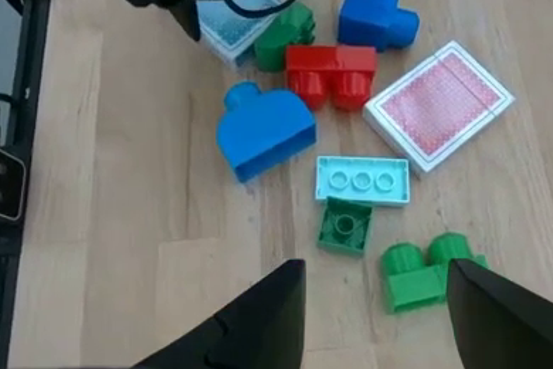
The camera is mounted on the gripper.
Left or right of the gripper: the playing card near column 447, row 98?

Going by the photo, right.

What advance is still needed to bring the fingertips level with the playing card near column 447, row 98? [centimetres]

I'd say 23.9 centimeters.

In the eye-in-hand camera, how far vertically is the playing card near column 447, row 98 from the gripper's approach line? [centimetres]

The playing card near column 447, row 98 is 0.7 centimeters up.

